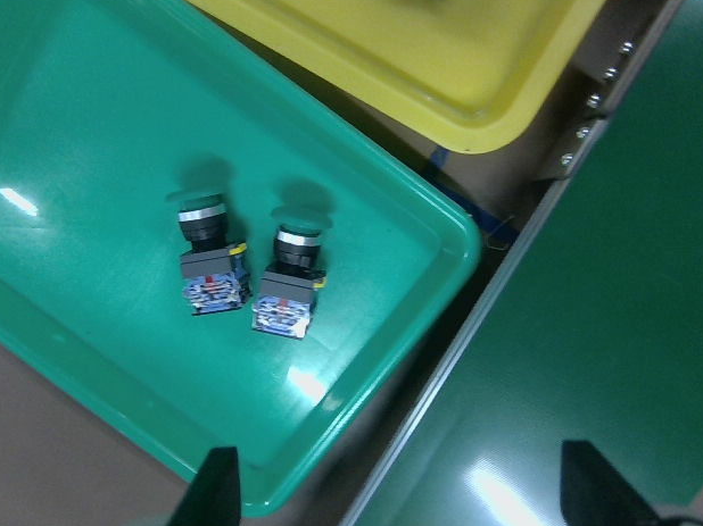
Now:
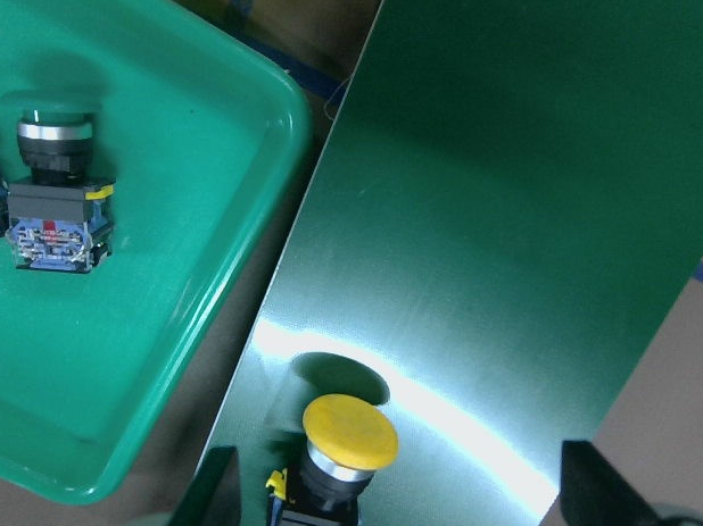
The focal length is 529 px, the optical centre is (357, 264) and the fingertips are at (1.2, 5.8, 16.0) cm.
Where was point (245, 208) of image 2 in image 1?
[420, 306]
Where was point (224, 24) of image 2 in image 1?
[423, 172]
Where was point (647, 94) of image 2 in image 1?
out of view
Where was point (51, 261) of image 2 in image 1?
[277, 328]
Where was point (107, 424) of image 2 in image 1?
[275, 456]
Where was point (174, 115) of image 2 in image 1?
[375, 231]
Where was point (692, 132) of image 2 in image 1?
out of view
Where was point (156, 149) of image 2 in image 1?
[356, 253]
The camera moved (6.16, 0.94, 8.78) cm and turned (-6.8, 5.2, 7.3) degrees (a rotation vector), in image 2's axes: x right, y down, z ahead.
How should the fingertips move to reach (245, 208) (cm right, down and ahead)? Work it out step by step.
Match in image 1: (420, 306)
Lens distortion: small
Without the rotation = (420, 306) rotated by (6.8, -5.2, -7.3) degrees = (373, 238)
Disparity in x = 373 − 245 = 128 px
Pixels from centre = 373 − 357 = 16 px
Depth = (focal length × move right − pixels from centre × move ahead) ÷ disparity = (529 × 6.16 − 16 × 8.78) ÷ 128 = (3258.64 − 140.48) ÷ 128 = 3118.16 ÷ 128 = 24.4 cm
Right of the camera = (x − centre x) × depth ÷ focal length = (245 − 357) × 24.4 ÷ 529 = -5.2 cm
Down from the camera = (y − centre y) × depth ÷ focal length = (208 − 264) × 24.4 ÷ 529 = -2.6 cm
Offset = (right, down, depth) − fingertips = (-5.2, -2.6, 24.4) − (1.2, 5.8, 16.0) = (-6.4, -8.4, 8.4) cm
Between the fingers? no
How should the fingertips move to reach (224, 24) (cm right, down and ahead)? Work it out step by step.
Match in image 1: (423, 172)
Lens distortion: small
Without the rotation = (423, 172) rotated by (6.8, -5.2, -7.3) degrees = (359, 102)
Disparity in x = 359 − 224 = 135 px
Pixels from centre = 359 − 357 = 2 px
Depth = (focal length × move right − pixels from centre × move ahead) ÷ disparity = (529 × 6.16 − 2 × 8.78) ÷ 135 = (3258.64 − 17.56) ÷ 135 = 3241.08 ÷ 135 = 24.0 cm
Right of the camera = (x − centre x) × depth ÷ focal length = (224 − 357) × 24.0 ÷ 529 = -6.0 cm
Down from the camera = (y − centre y) × depth ÷ focal length = (24 − 264) × 24.0 ÷ 529 = -10.9 cm
Offset = (right, down, depth) − fingertips = (-6.0, -10.9, 24.0) − (1.2, 5.8, 16.0) = (-7.2, -16.7, 8.0) cm
Between the fingers? no
